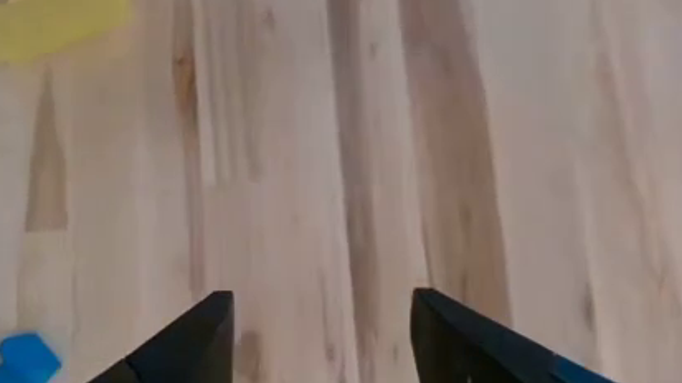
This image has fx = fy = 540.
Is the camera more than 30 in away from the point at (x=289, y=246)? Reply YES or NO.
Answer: NO
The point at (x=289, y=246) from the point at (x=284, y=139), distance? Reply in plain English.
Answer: The real-world distance between the point at (x=289, y=246) and the point at (x=284, y=139) is approximately 67 mm.
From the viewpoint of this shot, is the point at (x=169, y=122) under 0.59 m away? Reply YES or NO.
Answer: YES
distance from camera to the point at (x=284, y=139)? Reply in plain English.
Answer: The point at (x=284, y=139) lies at roughly 336 mm from the camera.
